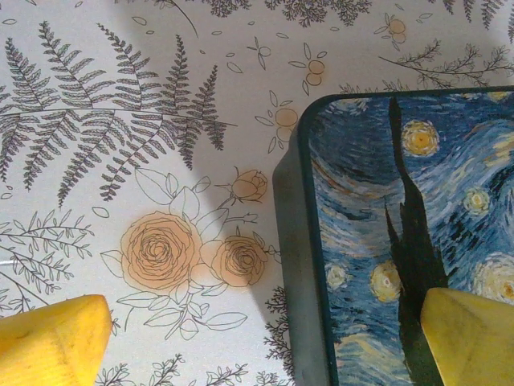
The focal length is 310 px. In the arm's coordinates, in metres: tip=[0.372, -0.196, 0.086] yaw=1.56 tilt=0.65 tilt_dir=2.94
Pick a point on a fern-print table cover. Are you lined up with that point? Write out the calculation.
Fern-print table cover: at (150, 112)
Spot straight below the gripper: (245, 284)
Offset right in the image ~ -0.052 m
Offset up in the image ~ 0.092 m
Image right, in the arm's axes = (cos(yaw), sin(yaw)) = (cos(1.56), sin(1.56)) = (0.011, 1.000)
Image up, in the arm's axes = (-sin(yaw), cos(yaw)) = (-1.000, 0.011)
Move = offset right * image right + offset up * image up = -0.052 * (0.011, 1.000) + 0.092 * (-1.000, 0.011) = (-0.093, -0.051) m
New position = tip + move = (0.372, -0.196) + (-0.093, -0.051) = (0.279, -0.247) m
Distance to move = sqrt((-0.093)**2 + (-0.051)**2) = 0.106 m
Lined up (within 0.02 m)? 0.106 >= 0.02, so no
